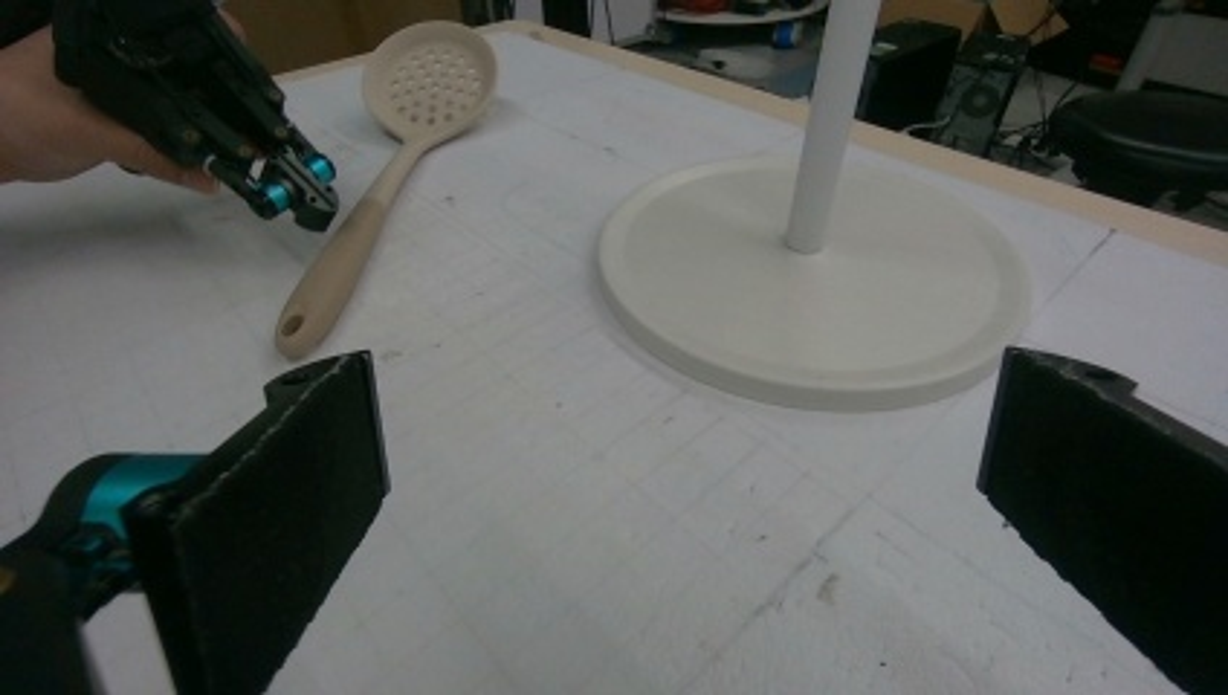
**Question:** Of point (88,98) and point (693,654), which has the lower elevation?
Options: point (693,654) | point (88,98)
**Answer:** point (693,654)

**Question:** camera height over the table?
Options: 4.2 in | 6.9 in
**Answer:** 6.9 in

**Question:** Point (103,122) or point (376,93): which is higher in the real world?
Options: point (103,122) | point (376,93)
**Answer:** point (103,122)

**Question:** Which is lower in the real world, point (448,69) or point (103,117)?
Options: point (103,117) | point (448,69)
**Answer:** point (448,69)

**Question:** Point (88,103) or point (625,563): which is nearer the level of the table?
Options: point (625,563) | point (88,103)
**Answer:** point (625,563)

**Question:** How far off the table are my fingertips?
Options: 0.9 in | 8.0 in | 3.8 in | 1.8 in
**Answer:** 3.8 in

